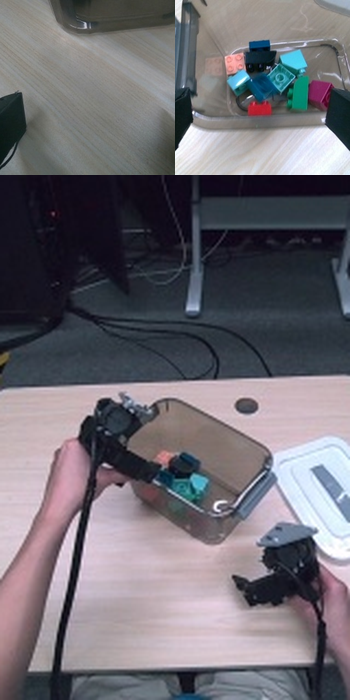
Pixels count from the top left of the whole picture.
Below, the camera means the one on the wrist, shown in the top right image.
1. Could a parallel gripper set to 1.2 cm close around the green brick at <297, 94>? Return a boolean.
false
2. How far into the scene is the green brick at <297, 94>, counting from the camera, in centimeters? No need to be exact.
22 cm
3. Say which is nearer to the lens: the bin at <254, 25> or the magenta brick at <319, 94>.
the magenta brick
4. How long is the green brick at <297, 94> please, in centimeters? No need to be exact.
5 cm
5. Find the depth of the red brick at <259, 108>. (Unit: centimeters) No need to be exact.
22 cm
